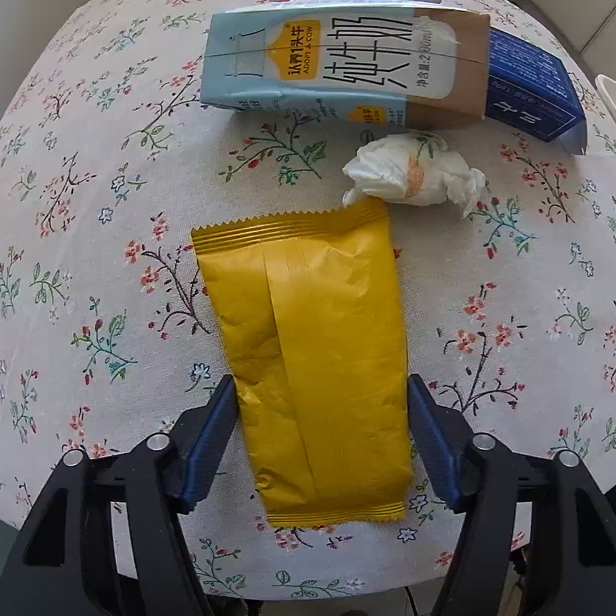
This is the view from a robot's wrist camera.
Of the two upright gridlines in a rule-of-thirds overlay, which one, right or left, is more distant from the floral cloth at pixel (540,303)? Left.
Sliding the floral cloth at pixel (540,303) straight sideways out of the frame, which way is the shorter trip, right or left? Right.
